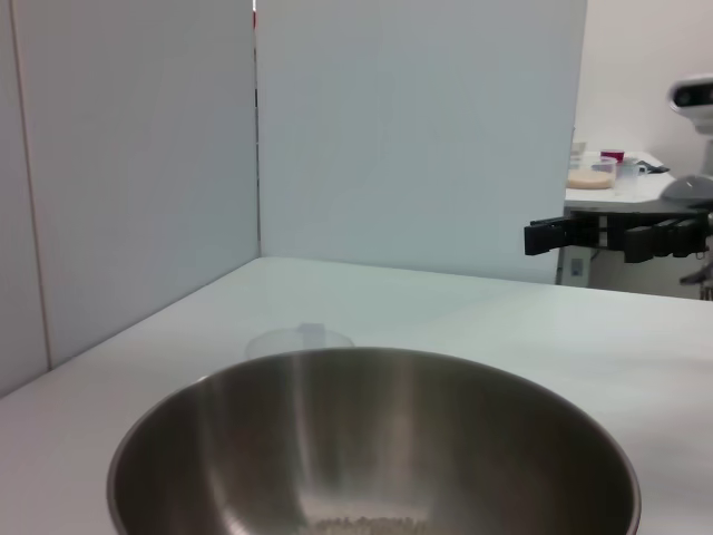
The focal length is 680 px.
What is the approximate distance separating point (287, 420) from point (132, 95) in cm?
38.3

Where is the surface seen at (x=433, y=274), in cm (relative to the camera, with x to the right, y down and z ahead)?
(10.8, 0.6, 86.3)

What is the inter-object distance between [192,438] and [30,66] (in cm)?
33.5

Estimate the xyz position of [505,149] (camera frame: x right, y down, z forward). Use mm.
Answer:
(183, -142, 799)

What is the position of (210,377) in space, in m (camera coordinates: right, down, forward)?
(-0.075, 0.057, 0.365)

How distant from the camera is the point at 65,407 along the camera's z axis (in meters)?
0.519

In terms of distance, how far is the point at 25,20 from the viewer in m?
0.506

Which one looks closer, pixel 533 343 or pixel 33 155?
pixel 33 155

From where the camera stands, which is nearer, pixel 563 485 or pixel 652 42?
pixel 563 485

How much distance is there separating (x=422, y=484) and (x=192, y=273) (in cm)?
45.4

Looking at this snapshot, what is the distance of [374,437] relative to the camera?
40.6 cm

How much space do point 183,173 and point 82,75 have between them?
0.176 meters

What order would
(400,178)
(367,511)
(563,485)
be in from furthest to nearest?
(400,178) → (367,511) → (563,485)

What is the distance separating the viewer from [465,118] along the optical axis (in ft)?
2.630

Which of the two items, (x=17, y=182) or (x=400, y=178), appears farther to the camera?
(x=400, y=178)

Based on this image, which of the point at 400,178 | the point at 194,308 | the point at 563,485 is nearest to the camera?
the point at 563,485

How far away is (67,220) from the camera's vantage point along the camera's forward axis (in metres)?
0.576

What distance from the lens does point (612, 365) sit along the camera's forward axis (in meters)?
0.603

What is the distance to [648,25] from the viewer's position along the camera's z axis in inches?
87.82

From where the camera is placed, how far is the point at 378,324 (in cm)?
69.2

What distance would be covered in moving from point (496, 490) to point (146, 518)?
183 millimetres

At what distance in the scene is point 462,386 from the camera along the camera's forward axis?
1.292 ft

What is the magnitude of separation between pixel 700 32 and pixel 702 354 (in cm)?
194.9
